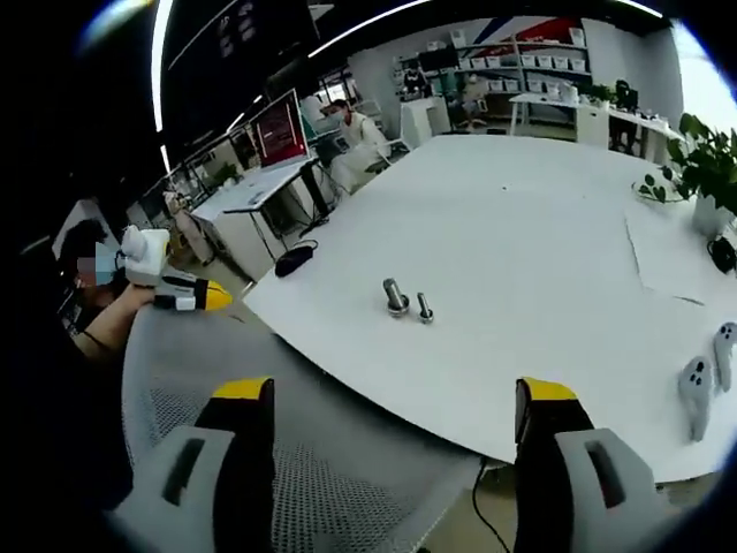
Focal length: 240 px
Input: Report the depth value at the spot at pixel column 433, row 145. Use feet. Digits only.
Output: 3.3
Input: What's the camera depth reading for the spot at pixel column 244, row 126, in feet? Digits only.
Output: 12.7
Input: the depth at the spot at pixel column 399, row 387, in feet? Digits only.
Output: 1.0
